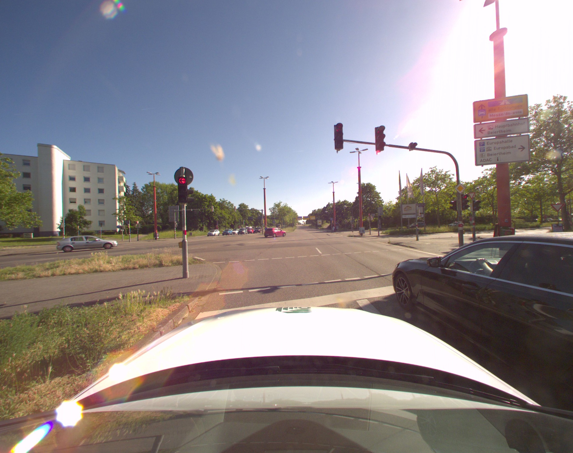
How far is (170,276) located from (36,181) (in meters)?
70.6

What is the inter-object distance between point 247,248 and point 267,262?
647cm

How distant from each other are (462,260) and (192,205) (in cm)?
6903

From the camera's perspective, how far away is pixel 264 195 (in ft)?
158

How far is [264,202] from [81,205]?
4666 cm

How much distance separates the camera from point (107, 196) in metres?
56.2

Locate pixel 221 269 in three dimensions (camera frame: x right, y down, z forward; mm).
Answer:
(-2616, 1660, 8172)

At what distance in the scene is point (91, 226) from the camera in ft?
178

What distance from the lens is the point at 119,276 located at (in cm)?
736

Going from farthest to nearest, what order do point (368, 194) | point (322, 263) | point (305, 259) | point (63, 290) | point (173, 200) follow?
1. point (173, 200)
2. point (368, 194)
3. point (305, 259)
4. point (322, 263)
5. point (63, 290)

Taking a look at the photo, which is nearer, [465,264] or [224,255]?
[465,264]

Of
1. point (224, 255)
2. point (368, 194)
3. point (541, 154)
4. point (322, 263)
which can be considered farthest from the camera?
point (368, 194)

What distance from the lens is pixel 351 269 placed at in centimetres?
770

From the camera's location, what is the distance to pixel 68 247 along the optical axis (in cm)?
1862

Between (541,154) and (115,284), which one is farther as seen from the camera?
(541,154)

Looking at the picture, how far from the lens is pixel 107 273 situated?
320 inches

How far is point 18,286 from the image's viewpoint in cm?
640

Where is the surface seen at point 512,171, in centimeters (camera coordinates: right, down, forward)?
(2478, -588, 2393)

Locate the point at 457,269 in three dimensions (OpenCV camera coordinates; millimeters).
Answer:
(2167, 566, 2778)

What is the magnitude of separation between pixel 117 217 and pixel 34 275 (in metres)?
63.2

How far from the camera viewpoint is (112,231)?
5244cm

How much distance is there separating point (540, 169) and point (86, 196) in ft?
280

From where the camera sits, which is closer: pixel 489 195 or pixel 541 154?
pixel 541 154
